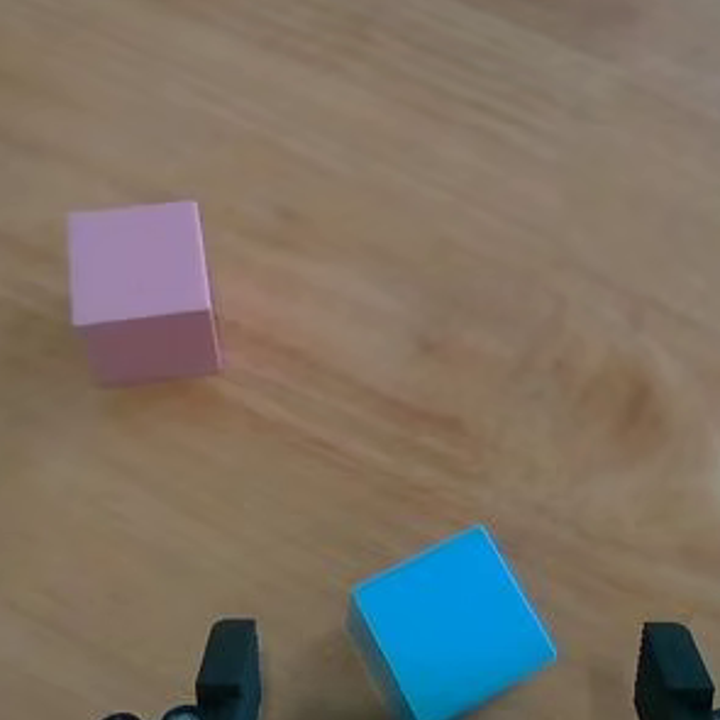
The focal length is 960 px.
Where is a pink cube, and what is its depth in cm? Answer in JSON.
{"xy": [142, 291], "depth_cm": 20.9}
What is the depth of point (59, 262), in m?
0.246
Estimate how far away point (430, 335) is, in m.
0.246
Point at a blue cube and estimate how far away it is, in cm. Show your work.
Position in the image: (452, 626)
Endpoints: (410, 560), (487, 702)
Size in the image = √((487 − 410)² + (702 − 560)²) = 162 px
Actual size ≈ 3.0 cm
Distance = focal length × actual size / size in the image = 960 × 3.0 / 162 = 17.8 cm
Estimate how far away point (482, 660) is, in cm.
18.0
